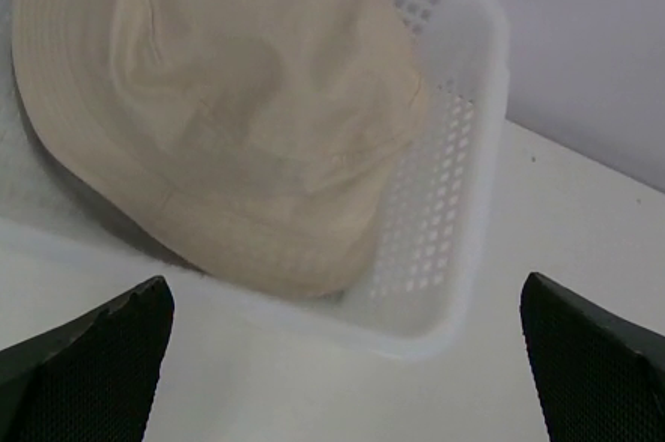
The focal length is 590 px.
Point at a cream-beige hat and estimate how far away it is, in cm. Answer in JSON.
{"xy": [226, 93], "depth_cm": 27.2}
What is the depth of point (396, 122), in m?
0.31
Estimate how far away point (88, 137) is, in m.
0.33
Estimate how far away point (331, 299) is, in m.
0.40
